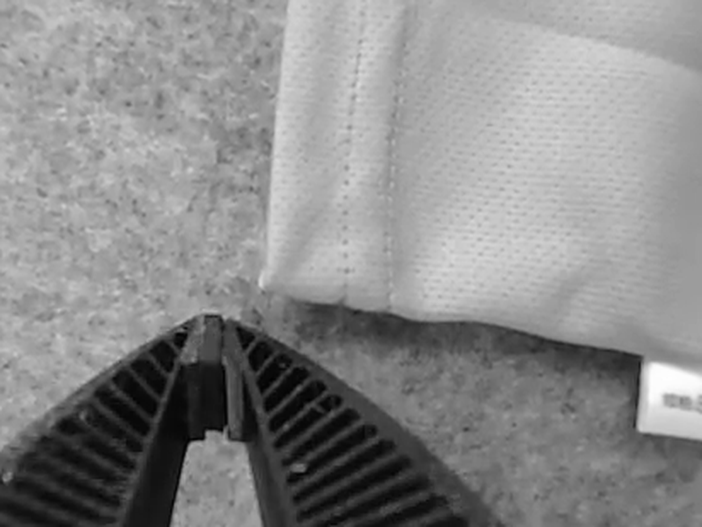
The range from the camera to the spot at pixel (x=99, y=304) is 13.1 cm.
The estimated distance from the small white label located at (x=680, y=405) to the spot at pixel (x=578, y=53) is 5.6 cm.
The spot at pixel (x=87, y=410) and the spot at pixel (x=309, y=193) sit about 4.5 cm from each other.
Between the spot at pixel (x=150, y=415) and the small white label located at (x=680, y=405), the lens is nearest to the spot at pixel (x=150, y=415).
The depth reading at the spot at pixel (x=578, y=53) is 11.9 cm.
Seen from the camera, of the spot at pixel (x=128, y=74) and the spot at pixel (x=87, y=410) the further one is the spot at pixel (x=128, y=74).
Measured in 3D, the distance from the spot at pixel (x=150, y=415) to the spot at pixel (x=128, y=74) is 5.8 cm.
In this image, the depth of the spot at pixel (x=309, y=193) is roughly 11.7 cm.
